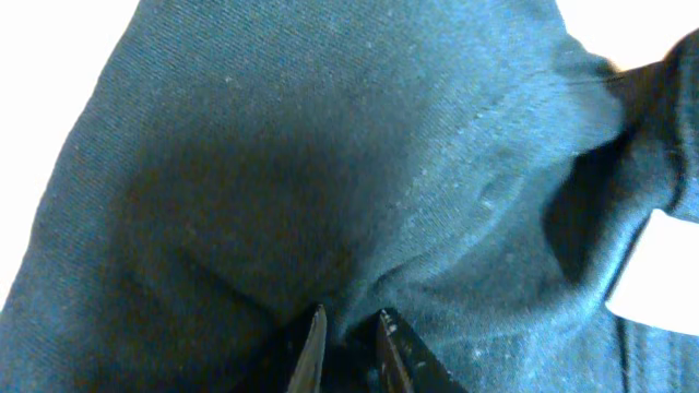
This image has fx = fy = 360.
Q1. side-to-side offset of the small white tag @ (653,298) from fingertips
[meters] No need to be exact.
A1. Right: 0.10 m.

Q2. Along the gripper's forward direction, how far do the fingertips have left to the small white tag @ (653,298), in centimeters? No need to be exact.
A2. 2 cm.

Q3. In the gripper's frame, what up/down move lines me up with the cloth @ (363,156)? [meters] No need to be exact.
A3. Up: 0.04 m.

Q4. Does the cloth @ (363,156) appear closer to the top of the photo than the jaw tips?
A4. Yes.

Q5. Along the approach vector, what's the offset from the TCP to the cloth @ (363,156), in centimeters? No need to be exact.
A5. 2 cm.

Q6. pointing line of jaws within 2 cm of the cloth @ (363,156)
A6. No.

